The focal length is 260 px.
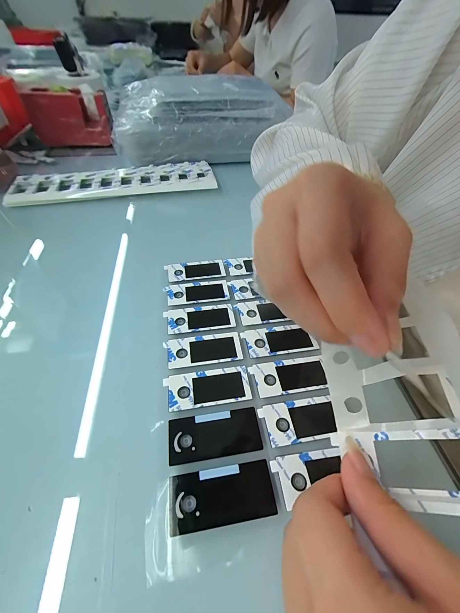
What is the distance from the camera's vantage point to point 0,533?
92.9 centimetres

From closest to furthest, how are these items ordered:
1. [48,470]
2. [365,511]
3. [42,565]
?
[365,511], [42,565], [48,470]

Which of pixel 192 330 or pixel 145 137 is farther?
pixel 145 137

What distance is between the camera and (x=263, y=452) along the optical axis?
0.17m

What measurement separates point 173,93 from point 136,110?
6.2cm

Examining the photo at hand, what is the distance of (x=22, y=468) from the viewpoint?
104.1cm

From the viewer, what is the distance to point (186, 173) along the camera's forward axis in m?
0.41

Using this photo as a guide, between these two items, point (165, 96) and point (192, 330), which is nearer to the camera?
point (192, 330)

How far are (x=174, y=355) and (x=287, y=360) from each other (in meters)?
0.09

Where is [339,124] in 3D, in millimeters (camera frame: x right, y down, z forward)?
(111, -184, 261)

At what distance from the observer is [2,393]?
1061 millimetres

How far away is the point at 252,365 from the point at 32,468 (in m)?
1.33

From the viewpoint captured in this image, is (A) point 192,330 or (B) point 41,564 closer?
(A) point 192,330

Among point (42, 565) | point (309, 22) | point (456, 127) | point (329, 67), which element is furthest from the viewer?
point (42, 565)

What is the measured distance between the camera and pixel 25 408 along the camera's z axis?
1.07 metres

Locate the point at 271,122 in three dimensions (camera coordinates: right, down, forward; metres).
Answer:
(0.069, -0.302, 0.425)

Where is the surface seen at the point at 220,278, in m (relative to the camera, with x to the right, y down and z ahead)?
(-0.010, -0.029, 0.268)

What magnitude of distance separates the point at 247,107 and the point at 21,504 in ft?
4.87

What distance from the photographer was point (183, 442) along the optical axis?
16.8 centimetres

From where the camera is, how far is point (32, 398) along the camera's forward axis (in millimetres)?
1078

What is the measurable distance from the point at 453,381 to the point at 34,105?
0.67 metres

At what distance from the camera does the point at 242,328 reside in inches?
8.96

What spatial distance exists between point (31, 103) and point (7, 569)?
1373mm
